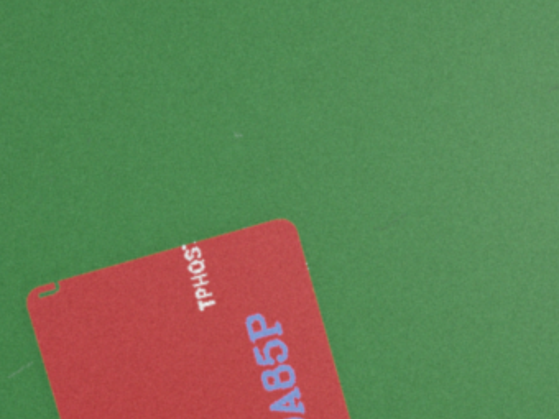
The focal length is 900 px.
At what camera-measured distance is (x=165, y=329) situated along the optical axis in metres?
0.17

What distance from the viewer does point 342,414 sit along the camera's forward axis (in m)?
0.17

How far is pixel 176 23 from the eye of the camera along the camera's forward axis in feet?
0.56

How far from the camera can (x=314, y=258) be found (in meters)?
0.17

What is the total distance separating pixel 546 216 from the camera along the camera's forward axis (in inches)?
6.67

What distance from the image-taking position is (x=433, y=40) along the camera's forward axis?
0.557ft

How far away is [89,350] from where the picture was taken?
17.1 cm

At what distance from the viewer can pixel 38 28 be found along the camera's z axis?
171 mm

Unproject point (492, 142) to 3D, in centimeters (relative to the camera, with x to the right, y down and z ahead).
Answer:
(3.9, -1.2, 17.0)

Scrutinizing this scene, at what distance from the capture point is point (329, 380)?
170mm
